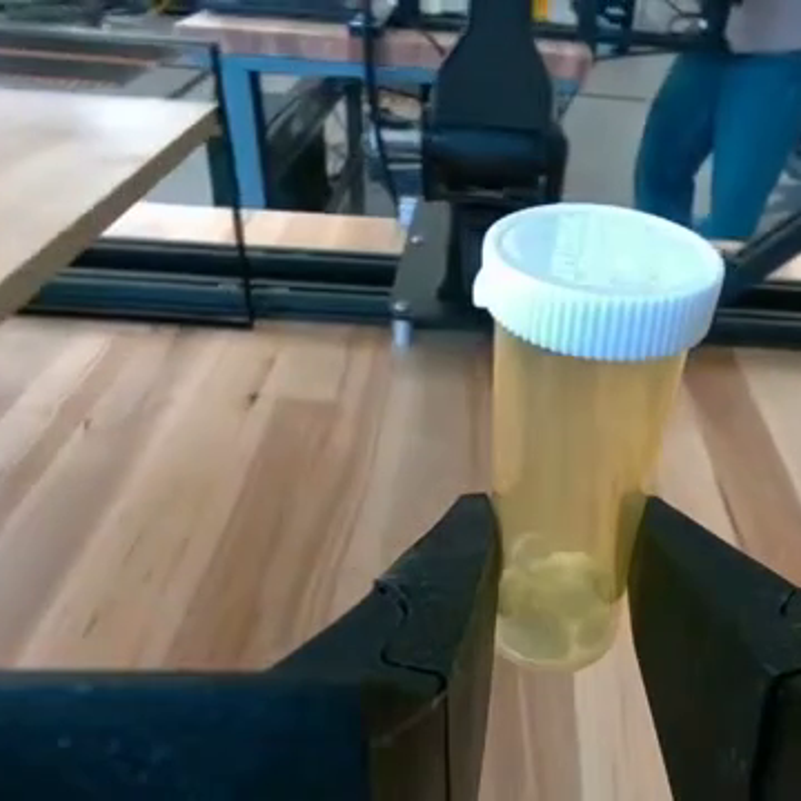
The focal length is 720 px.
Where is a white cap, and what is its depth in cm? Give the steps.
Position in the image: (608, 308)
Edge pixels: (482, 257), (715, 307)
Apparent size = sqrt((715 - 482)^2 + (307 - 257)^2) = 238 px
Physical size ≈ 2.6 cm
Depth = focal length * physical size / apparent size = 720 * 2.6 / 238 = 7.9 cm
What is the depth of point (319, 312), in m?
0.50
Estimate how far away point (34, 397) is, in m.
0.42
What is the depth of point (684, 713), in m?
0.08
